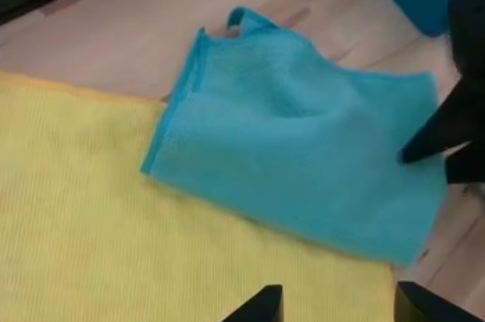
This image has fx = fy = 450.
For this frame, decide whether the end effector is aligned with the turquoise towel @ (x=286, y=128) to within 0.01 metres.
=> No.
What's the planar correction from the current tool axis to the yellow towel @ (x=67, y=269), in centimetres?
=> You'd move 14.4 centimetres to the left and 5.9 centimetres down.
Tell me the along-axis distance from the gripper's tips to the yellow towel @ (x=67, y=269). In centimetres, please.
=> I'd say 14.1 centimetres.
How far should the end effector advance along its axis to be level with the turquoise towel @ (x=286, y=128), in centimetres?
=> The turquoise towel @ (x=286, y=128) is 20.4 centimetres ahead.
